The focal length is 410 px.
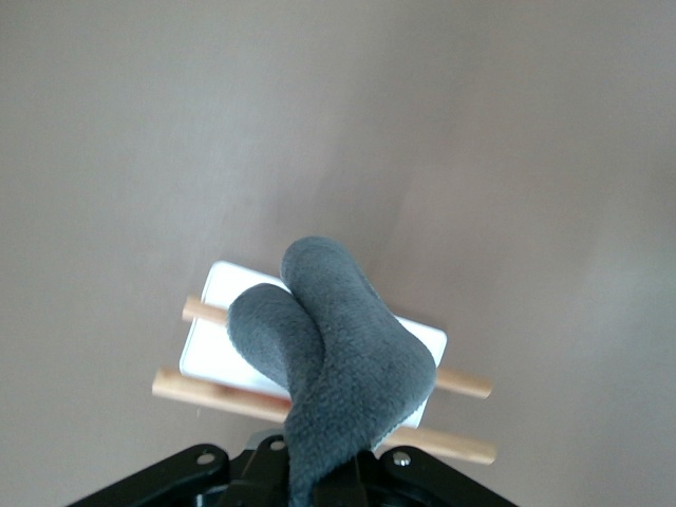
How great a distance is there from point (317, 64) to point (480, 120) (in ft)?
0.564

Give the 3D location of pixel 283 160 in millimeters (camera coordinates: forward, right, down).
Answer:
(379, -53, -91)

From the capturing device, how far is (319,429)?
0.365ft

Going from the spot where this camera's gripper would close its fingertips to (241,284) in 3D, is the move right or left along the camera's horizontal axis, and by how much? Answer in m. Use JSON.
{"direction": "left", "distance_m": 0.081}

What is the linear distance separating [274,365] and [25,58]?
1.187 ft

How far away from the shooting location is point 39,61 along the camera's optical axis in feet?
1.104

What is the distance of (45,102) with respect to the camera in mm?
339

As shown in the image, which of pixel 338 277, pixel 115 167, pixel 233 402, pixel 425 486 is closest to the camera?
pixel 425 486

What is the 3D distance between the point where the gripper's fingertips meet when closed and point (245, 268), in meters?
0.232

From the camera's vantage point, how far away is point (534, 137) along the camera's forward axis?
428 millimetres

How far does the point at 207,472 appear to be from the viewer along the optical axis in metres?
0.104

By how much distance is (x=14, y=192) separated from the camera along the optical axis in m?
0.337

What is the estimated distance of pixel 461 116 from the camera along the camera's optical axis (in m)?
0.411

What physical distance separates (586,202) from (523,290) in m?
0.122

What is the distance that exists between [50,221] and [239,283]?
6.52 inches

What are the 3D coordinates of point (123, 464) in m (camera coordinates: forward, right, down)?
(0.364, -0.196, 0.185)

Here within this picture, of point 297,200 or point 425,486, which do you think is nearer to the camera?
point 425,486

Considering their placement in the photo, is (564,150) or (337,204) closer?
(337,204)

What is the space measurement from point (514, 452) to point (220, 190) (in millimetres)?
410

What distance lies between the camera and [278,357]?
0.146 metres

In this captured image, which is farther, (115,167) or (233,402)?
(115,167)

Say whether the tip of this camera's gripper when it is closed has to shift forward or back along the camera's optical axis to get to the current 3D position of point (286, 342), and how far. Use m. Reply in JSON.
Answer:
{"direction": "back", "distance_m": 0.021}

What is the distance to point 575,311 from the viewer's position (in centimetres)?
44.7

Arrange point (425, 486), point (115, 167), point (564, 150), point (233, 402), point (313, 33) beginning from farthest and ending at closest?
point (564, 150), point (313, 33), point (115, 167), point (233, 402), point (425, 486)

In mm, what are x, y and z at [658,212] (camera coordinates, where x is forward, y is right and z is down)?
(462, 362, -52)

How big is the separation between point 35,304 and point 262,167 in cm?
22.6

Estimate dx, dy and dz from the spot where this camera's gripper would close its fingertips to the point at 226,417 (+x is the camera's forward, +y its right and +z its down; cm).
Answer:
(21.6, -9.7, 8.7)
